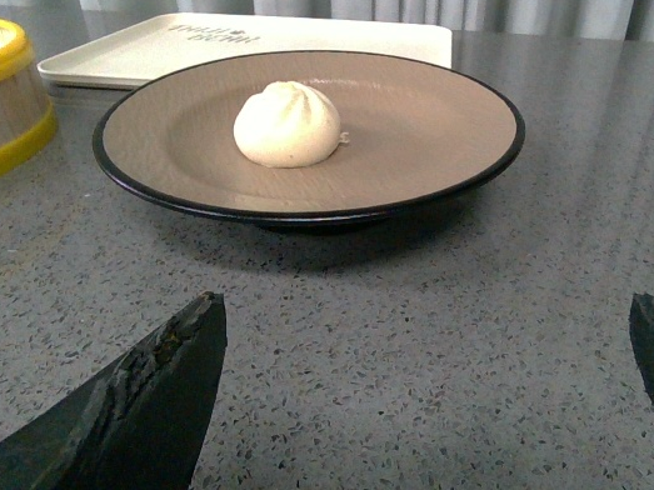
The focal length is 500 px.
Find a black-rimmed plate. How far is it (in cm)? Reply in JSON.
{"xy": [414, 128], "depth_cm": 30.9}
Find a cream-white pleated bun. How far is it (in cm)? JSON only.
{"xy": [288, 124], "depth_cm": 25.1}
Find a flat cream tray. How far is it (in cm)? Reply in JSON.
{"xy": [139, 46], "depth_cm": 57.9}
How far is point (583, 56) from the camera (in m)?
0.577
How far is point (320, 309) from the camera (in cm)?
20.7
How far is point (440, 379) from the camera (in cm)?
17.8
